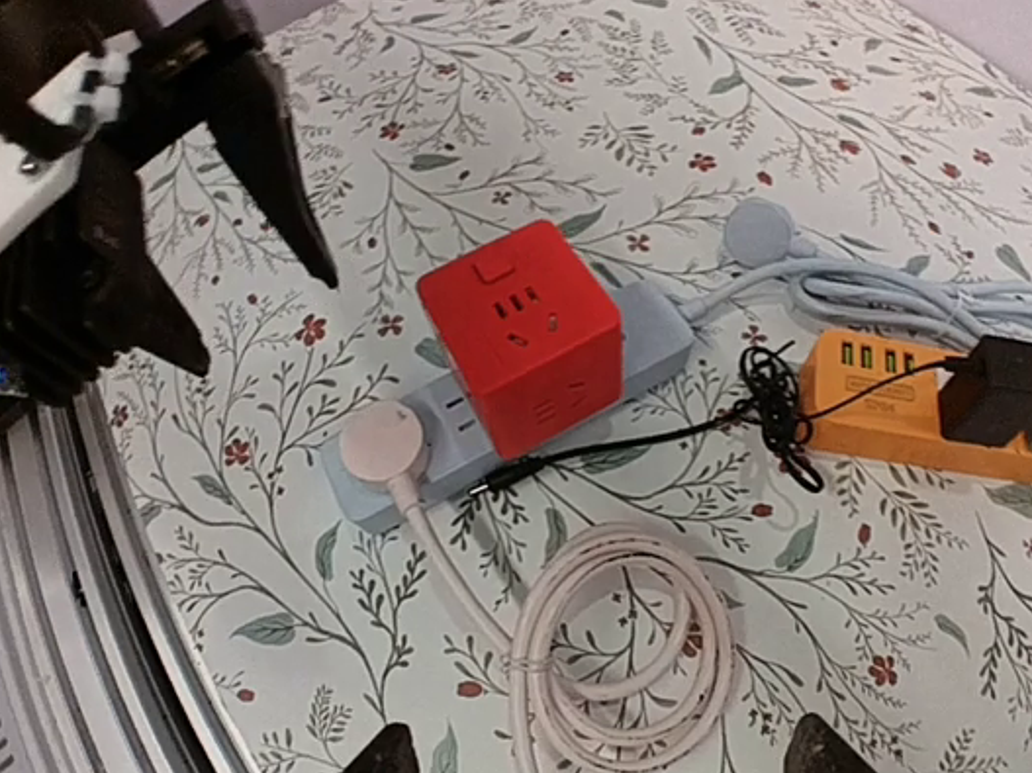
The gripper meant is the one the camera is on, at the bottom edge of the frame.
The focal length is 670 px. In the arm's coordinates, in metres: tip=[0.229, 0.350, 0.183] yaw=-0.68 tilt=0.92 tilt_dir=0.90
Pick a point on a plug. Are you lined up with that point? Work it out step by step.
Plug: at (995, 396)
Spot straight below the gripper: (608, 742)
Offset right in the picture ≈ 0.156 m
Offset up in the picture ≈ 0.112 m
Picture right, in the arm's axes = (cos(yaw), sin(yaw)) = (cos(-0.68), sin(-0.68)) = (0.778, -0.629)
Picture up, in the arm's axes = (-sin(yaw), cos(yaw)) = (0.629, 0.778)
Move = offset right × picture right + offset up × picture up = 0.156 × (0.778, -0.629) + 0.112 × (0.629, 0.778) = (0.192, -0.011) m
Goal = tip + move = (0.229, 0.350) + (0.192, -0.011) = (0.421, 0.339) m
Distance to move = √(0.192² + (-0.011)²) = 0.192 m
Lined up (within 0.02 m)? 0.192 ≥ 0.02, so no
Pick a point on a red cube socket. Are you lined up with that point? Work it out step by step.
Red cube socket: at (525, 321)
Spot straight below the gripper: (608, 742)
Offset right in the picture ≈ -0.024 m
Offset up in the picture ≈ 0.138 m
Picture right, in the arm's axes = (cos(yaw), sin(yaw)) = (cos(-0.68), sin(-0.68)) = (0.778, -0.629)
Picture up, in the arm's axes = (-sin(yaw), cos(yaw)) = (0.629, 0.778)
Move = offset right × picture right + offset up × picture up = -0.024 × (0.778, -0.629) + 0.138 × (0.629, 0.778) = (0.068, 0.122) m
Goal = tip + move = (0.229, 0.350) + (0.068, 0.122) = (0.297, 0.472) m
Distance to move = √(0.068² + 0.122²) = 0.140 m
Lined up (within 0.02 m)? 0.140 ≥ 0.02, so no
